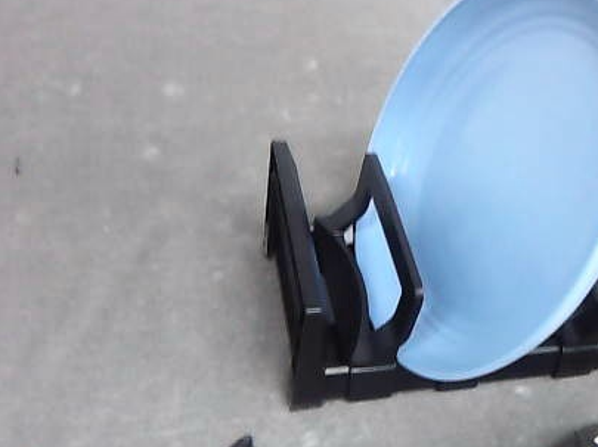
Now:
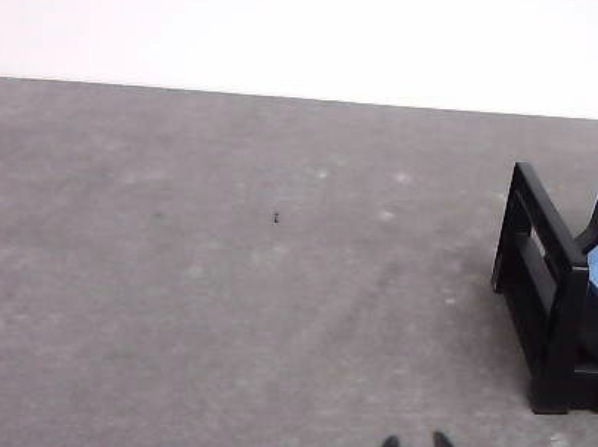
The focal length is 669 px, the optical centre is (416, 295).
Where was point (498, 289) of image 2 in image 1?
[269, 255]
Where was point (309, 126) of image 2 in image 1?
[58, 6]
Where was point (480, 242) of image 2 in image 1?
[256, 188]
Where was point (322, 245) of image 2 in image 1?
[74, 207]
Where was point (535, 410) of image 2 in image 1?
[291, 407]
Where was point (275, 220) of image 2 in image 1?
[16, 171]
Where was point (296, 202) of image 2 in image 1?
[41, 140]
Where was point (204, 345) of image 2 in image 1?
out of view
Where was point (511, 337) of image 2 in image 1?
[277, 316]
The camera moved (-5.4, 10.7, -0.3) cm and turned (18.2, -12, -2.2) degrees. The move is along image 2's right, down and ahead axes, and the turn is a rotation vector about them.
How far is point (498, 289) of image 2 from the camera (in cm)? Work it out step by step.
In image 1: (269, 255)
Lens distortion: small
Corrected for the turn = (269, 255) rotated by (-18.2, 12, 2.2) degrees = (408, 468)
Shift in y = 468 − 289 = 179 px
Pixels from centre = 468 − 295 = 173 px
Depth = (focal length × move down − pixels from centre × move ahead) / shift = (669 × 10.7 − 173 × (-0.3)) / 179 = (7158.3 − (-51.9)) / 179 = 7210.2 / 179 = 40.3 cm
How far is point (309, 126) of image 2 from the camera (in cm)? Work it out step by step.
In image 1: (58, 6)
Lens distortion: small
Corrected for the turn = (58, 6) rotated by (-18.2, 12, 2.2) degrees = (248, 239)
Shift in y = 239 − 126 = 113 px
Pixels from centre = 239 − 295 = -56 px
Depth = (focal length × move down − pixels from centre × move ahead) / shift = (669 × 10.7 − (-56) × (-0.3)) / 113 = (7158.3 − 16.8) / 113 = 7141.5 / 113 = 63.2 cm
